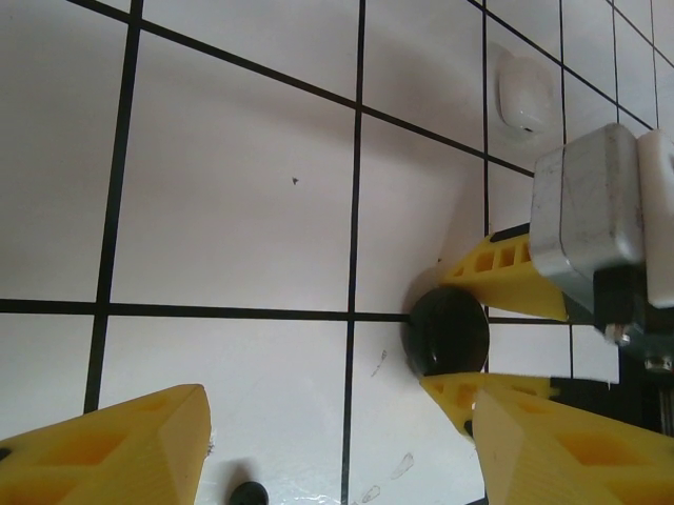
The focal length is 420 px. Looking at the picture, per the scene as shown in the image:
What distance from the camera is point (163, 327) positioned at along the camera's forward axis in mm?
143

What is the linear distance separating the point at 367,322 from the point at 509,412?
118 mm

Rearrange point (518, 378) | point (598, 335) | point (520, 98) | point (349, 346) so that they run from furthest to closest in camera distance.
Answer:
1. point (598, 335)
2. point (520, 98)
3. point (349, 346)
4. point (518, 378)

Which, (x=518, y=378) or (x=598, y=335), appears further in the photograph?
(x=598, y=335)

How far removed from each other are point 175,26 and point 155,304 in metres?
0.102

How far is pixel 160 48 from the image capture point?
0.489 ft

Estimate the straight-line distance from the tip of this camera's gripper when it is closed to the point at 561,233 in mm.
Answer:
71

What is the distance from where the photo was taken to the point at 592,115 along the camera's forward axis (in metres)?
0.349

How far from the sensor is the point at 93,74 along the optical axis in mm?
136

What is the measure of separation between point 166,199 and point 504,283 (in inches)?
5.93

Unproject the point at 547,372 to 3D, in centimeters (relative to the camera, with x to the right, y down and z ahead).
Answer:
(14.2, 7.9, 27.7)

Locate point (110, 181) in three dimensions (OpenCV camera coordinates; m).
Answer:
(-0.074, -0.024, 0.136)

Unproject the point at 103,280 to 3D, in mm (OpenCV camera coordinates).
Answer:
(-74, 8, 133)

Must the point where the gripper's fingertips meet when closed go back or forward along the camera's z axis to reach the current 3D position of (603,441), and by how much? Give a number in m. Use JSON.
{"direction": "back", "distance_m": 0.023}

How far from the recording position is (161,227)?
14.5 centimetres

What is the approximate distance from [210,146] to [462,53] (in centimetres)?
17.7

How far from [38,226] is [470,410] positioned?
0.550 feet

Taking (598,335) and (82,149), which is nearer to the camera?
(82,149)

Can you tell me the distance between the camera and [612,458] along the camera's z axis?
0.070m

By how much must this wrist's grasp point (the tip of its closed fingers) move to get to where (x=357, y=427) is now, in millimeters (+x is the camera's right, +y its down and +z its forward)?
(9, 43, 92)

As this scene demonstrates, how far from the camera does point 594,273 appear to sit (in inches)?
3.97

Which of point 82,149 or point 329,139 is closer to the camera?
point 82,149

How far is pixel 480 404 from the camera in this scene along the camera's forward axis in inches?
3.56

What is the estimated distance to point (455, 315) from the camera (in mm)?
199

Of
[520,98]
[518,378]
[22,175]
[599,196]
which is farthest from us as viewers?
[520,98]

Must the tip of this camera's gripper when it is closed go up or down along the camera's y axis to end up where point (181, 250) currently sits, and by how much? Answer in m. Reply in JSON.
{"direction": "up", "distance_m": 0.036}

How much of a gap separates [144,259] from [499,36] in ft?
0.877
